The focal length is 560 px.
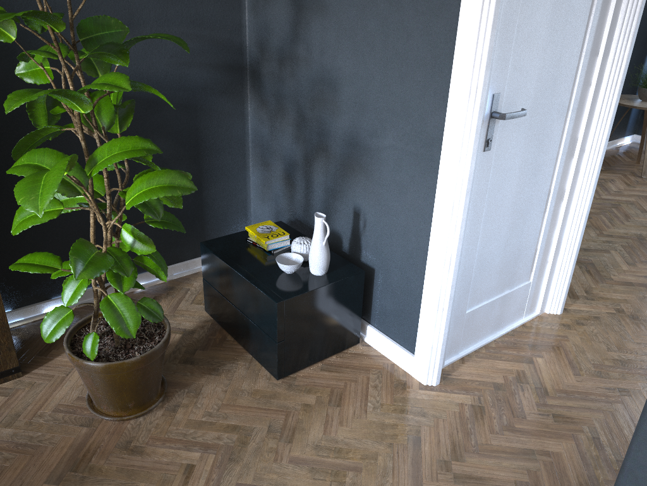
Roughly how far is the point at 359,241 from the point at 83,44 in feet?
4.38

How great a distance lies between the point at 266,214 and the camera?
10.3 ft

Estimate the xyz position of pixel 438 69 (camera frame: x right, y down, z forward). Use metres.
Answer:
(0.40, -0.63, 1.93)

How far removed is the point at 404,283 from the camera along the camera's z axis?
2.35m

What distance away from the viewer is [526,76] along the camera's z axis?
2077mm

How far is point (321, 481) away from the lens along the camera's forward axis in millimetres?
1897

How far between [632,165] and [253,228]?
4226 mm

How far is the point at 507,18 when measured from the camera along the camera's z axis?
1871 mm

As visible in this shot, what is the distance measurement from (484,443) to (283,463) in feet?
2.45

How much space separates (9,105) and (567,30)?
1927mm

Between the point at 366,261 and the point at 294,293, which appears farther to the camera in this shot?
the point at 366,261

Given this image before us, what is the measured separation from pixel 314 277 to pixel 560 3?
1387 mm

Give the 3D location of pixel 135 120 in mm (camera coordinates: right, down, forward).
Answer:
(-884, -617, 2636)

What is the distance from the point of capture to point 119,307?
183 cm

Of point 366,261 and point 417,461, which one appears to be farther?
point 366,261

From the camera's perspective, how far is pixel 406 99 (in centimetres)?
208

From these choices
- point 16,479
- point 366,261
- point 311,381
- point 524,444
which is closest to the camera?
point 16,479

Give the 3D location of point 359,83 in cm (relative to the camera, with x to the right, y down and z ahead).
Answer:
(14, -68, 226)

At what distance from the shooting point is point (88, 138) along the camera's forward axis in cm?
254

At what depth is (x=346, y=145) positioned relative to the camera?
2422mm

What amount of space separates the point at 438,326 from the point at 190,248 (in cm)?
150

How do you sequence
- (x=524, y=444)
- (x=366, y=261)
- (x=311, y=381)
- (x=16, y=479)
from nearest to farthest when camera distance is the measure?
(x=16, y=479), (x=524, y=444), (x=311, y=381), (x=366, y=261)
